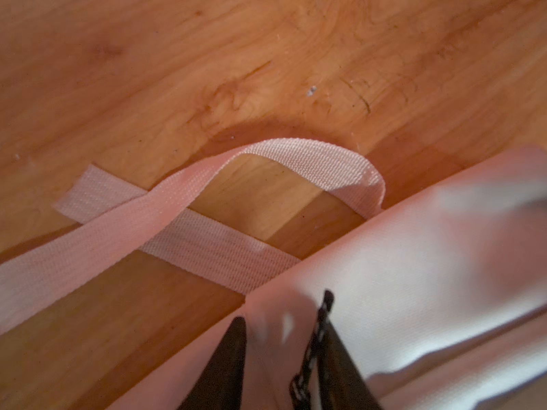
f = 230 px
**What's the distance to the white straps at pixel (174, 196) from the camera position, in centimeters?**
12.0cm

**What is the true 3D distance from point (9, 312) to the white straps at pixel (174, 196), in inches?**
3.4in

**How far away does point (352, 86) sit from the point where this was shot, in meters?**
0.138m

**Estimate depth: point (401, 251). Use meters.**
0.096m

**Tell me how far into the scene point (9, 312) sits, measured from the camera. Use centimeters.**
10.9cm

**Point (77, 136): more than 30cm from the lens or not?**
No

